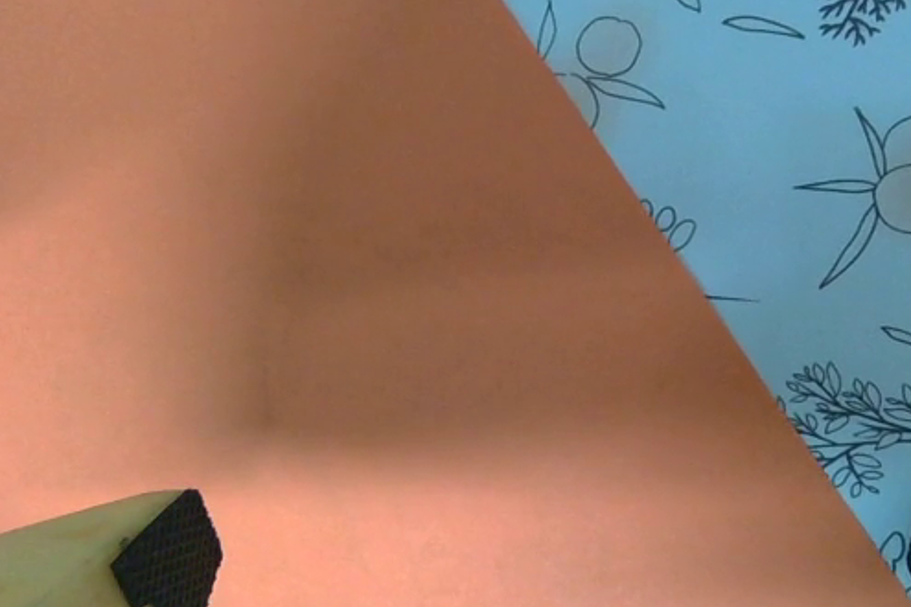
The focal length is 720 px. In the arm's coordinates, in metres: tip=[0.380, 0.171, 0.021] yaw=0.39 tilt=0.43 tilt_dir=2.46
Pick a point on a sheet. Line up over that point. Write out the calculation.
Sheet: pixel (860, 15)
Going straight down, the gripper lands at: (579, 492)
Offset right in the image ≈ 0.037 m
Offset up in the image ≈ 0.064 m
Image right, in the arm's axes = (cos(yaw), sin(yaw)) = (cos(0.39), sin(0.39)) = (0.925, 0.380)
Image up, in the arm's axes = (-sin(yaw), cos(yaw)) = (-0.380, 0.925)
Move = offset right × image right + offset up × image up = 0.037 × (0.925, 0.380) + 0.064 × (-0.380, 0.925) = (0.010, 0.073) m
Goal = tip + move = (0.380, 0.171) + (0.010, 0.073) = (0.390, 0.244) m
Length of the move = √(0.010² + 0.073²) = 0.074 m
Lined up before moving (within 0.02 m)? 0.074 ≥ 0.02, so no
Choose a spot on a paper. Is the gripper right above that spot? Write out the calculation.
Paper: pixel (313, 263)
Going straight down, the gripper lands at: (579, 492)
Offset right in the image ≈ -0.039 m
Offset up in the image ≈ 0.033 m
Image right, in the arm's axes = (cos(yaw), sin(yaw)) = (cos(0.39), sin(0.39)) = (0.925, 0.380)
Image up, in the arm's axes = (-sin(yaw), cos(yaw)) = (-0.380, 0.925)
Move = offset right × image right + offset up × image up = -0.039 × (0.925, 0.380) + 0.033 × (-0.380, 0.925) = (-0.049, 0.016) m
Goal = tip + move = (0.380, 0.171) + (-0.049, 0.016) = (0.331, 0.187) m
Length of the move = √((-0.049)² + 0.016²) = 0.052 m
Lined up (within 0.02 m)? 0.052 ≥ 0.02, so no
